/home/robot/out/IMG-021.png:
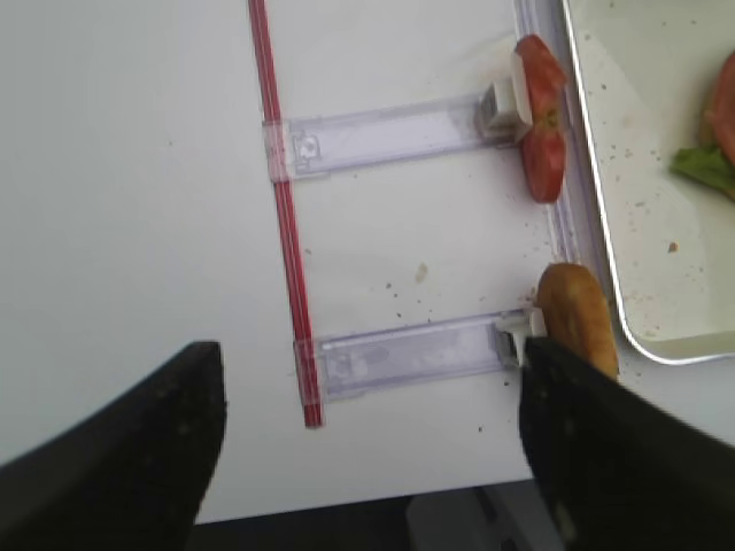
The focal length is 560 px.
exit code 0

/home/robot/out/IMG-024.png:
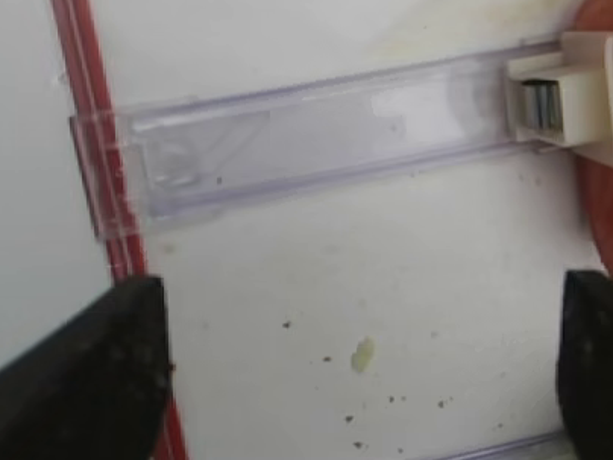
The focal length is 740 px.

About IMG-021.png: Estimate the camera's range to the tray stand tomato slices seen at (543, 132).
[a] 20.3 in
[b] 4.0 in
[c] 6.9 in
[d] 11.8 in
d

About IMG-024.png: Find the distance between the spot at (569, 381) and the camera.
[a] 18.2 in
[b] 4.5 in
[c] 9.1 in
b

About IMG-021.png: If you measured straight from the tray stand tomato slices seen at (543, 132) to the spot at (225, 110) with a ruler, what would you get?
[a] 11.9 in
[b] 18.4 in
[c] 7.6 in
c

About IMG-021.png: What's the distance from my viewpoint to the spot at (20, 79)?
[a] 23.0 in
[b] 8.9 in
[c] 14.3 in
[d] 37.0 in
c

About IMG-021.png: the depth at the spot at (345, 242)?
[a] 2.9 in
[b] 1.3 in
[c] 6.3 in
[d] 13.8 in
d

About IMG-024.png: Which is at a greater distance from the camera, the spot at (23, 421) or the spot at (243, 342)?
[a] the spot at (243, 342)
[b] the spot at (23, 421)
a

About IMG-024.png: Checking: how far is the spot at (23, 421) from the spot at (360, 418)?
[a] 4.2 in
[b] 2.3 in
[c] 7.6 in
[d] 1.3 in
c

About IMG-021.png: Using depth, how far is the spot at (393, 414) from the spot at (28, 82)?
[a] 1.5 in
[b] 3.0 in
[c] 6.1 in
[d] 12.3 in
d

